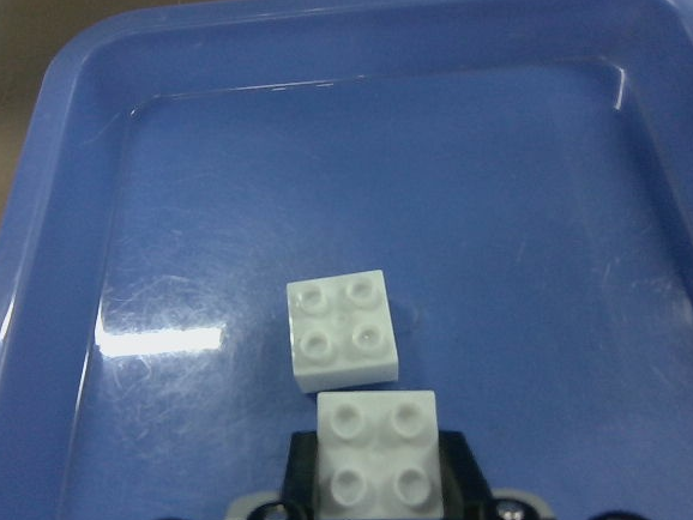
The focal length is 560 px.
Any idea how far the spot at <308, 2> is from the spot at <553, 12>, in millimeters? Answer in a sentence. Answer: The Euclidean distance from the spot at <308, 2> to the spot at <553, 12> measures 101 millimeters.
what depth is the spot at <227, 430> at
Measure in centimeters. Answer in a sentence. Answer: Relative to the camera, the spot at <227, 430> sits at a depth of 18.0 centimeters.
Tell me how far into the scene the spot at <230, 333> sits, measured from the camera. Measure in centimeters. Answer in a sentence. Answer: Measured from the camera, the spot at <230, 333> is 19.6 centimeters away.
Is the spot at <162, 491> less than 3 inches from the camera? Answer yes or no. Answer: no
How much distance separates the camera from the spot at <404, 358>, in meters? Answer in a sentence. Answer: The distance between the lens and the spot at <404, 358> is 0.188 meters.
